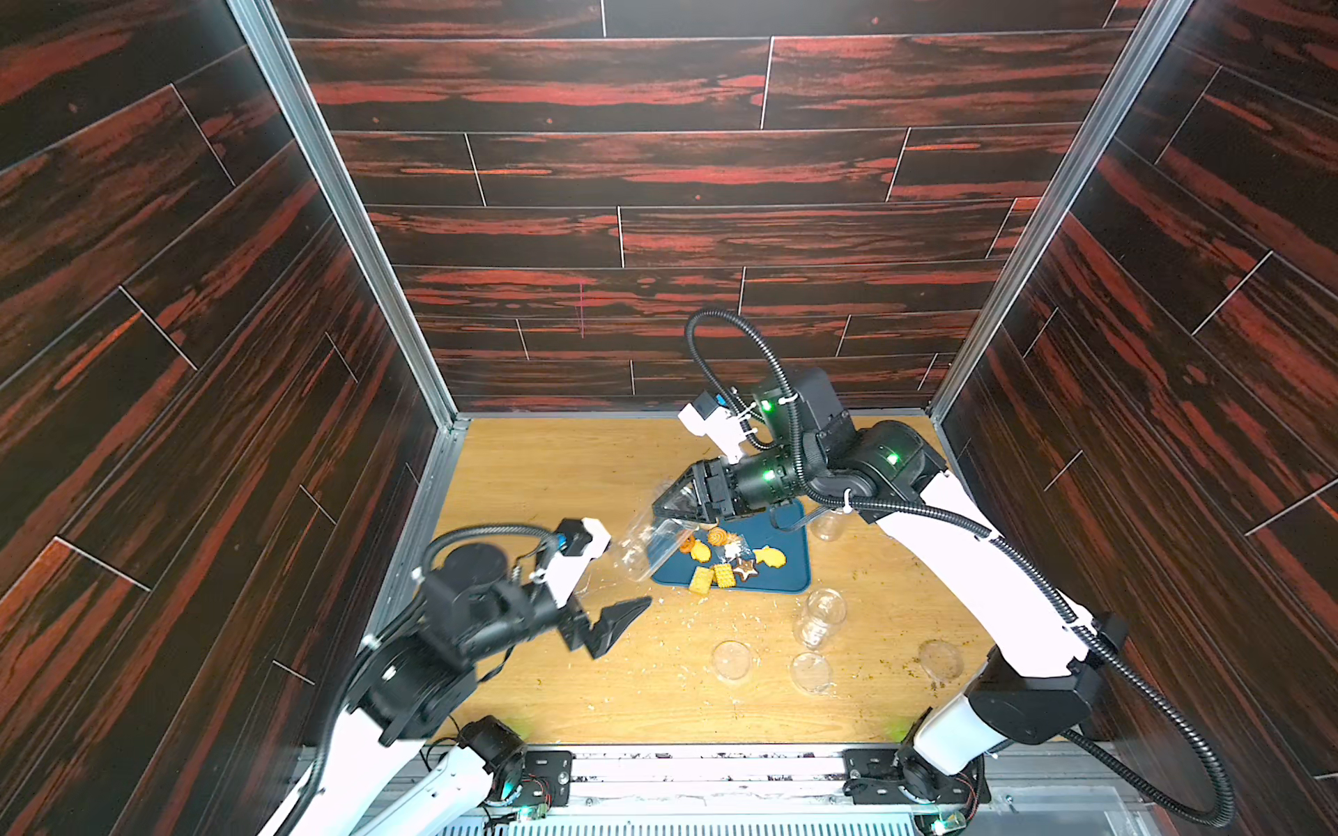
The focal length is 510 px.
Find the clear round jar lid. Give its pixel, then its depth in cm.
(946, 666), 85.6 cm
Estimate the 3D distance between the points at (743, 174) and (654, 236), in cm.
17.7
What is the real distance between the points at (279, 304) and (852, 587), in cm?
102.6
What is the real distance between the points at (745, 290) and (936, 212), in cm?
34.5
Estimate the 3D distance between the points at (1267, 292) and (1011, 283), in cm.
43.1
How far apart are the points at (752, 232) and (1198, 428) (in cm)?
67.8
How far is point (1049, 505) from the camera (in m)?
0.894
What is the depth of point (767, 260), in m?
0.933
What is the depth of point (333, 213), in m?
0.856
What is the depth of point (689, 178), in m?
0.825
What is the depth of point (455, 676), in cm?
46.1
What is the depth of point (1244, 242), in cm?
58.6
